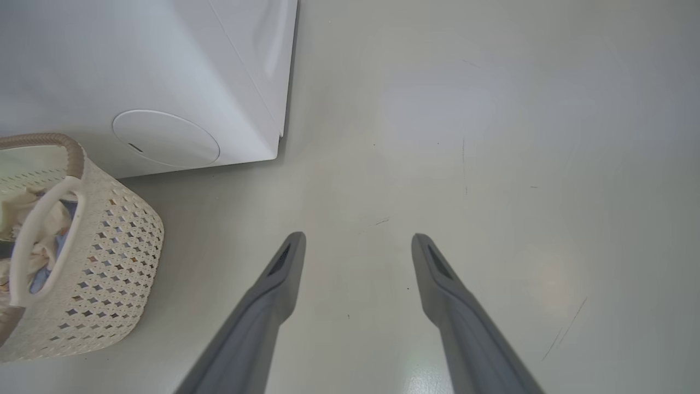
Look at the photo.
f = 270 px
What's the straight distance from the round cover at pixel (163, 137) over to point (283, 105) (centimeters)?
14.9 cm
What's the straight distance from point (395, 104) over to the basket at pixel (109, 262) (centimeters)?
37.6 cm
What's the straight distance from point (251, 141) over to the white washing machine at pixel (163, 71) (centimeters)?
10.7 cm
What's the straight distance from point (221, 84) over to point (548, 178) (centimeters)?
34.6 cm
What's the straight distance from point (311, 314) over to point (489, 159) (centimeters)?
26.4 cm
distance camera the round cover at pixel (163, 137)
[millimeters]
295 mm
